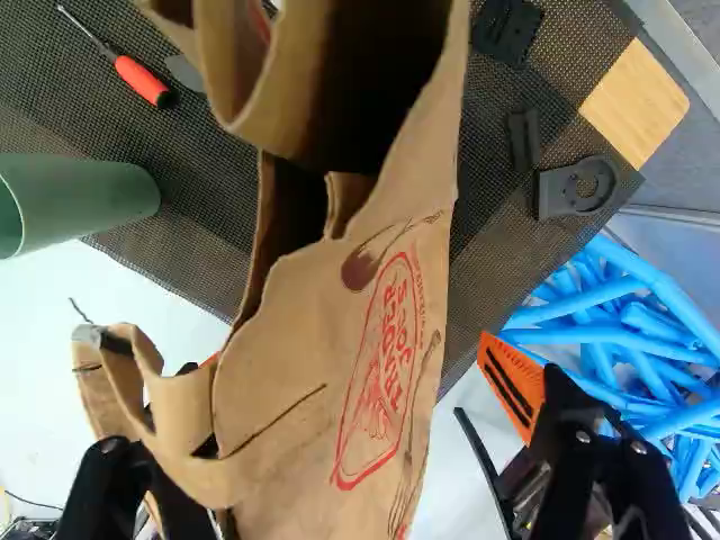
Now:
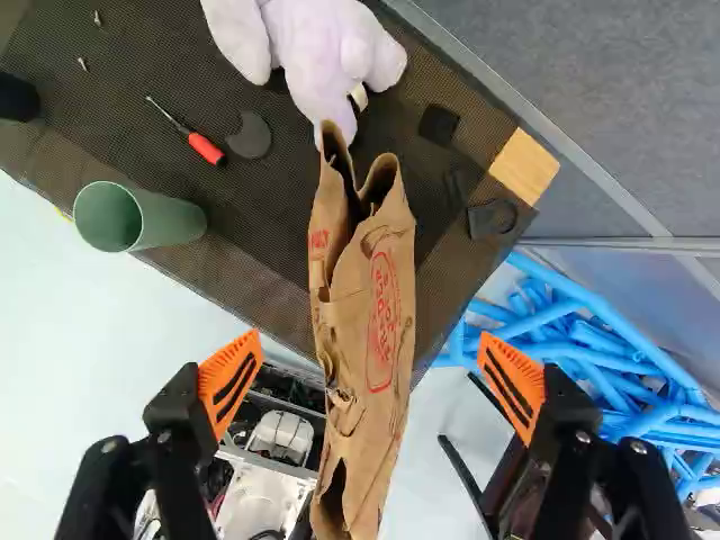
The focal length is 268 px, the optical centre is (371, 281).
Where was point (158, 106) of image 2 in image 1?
[72, 18]
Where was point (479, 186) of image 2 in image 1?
[562, 134]
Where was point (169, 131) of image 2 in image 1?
[90, 55]
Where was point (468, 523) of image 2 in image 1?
[477, 485]
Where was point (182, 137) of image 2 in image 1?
[108, 64]
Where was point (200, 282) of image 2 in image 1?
[164, 273]
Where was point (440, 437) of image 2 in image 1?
[456, 409]
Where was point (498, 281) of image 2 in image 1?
hidden
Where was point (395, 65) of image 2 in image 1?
out of view
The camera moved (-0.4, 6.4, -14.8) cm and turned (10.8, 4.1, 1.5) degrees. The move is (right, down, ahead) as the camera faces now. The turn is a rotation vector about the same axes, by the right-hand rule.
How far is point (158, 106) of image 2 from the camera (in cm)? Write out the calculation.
Same point in image 1: (72, 18)
Lens distortion: too large to triangulate
Depth by eye ≈ 44.8 cm
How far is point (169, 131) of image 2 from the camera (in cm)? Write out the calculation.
Same point in image 1: (90, 55)
Lens distortion: too large to triangulate
Depth by eye ≈ 46.0 cm
